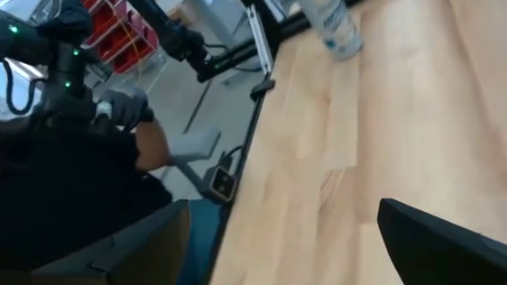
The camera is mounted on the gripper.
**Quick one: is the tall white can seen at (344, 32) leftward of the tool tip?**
No.

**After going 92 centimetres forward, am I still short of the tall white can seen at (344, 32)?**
No.

